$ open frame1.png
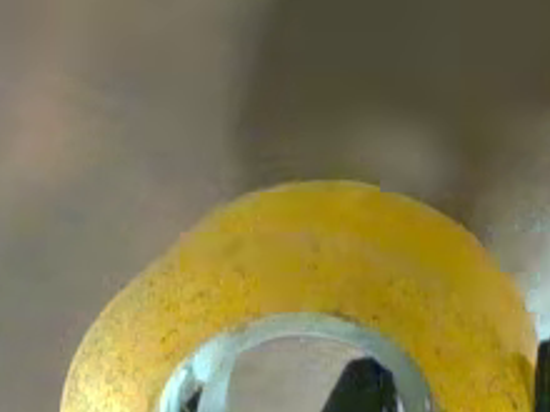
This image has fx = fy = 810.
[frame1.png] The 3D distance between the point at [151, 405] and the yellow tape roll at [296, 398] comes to 53 millimeters.
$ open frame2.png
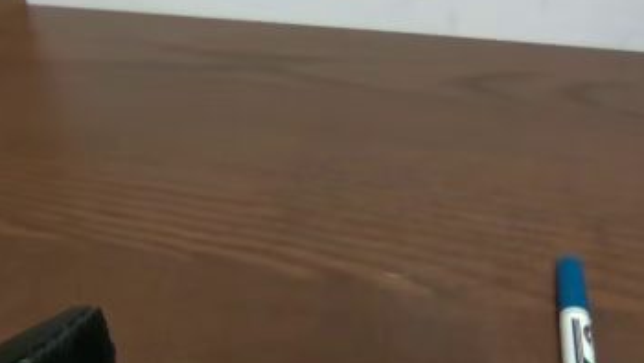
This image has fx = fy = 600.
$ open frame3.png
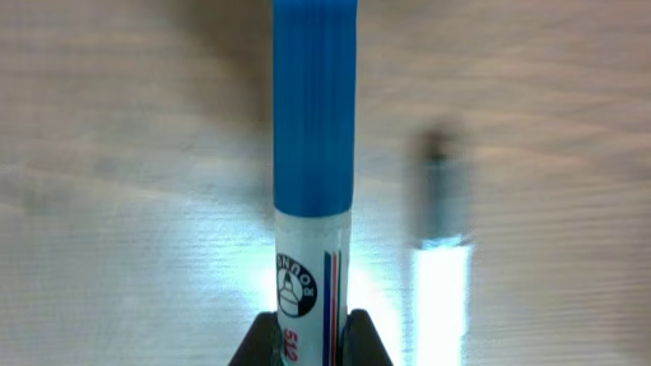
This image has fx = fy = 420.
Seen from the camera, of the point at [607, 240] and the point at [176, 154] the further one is the point at [607, 240].
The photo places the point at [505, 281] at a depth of 201 millimeters.
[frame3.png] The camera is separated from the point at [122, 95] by 159 millimeters.
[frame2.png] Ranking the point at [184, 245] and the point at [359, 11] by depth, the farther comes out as the point at [359, 11].
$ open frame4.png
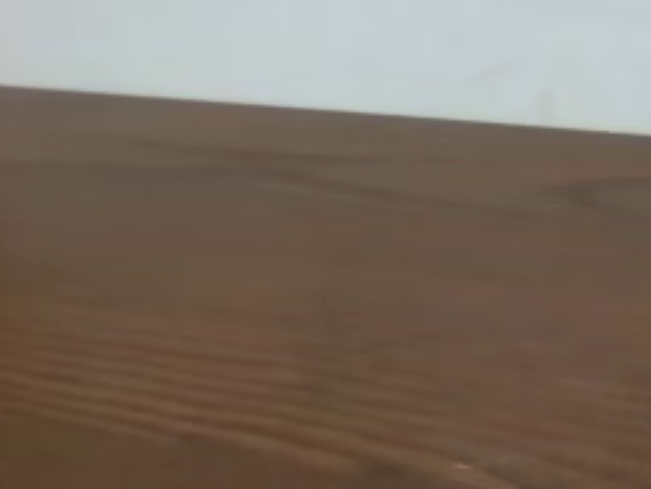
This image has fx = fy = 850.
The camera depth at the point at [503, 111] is 621 millimeters.
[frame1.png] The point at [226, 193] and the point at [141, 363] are 49 millimeters apart.
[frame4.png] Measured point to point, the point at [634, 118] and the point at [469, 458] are 349 millimeters apart.
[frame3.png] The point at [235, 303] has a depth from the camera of 189 millimeters.
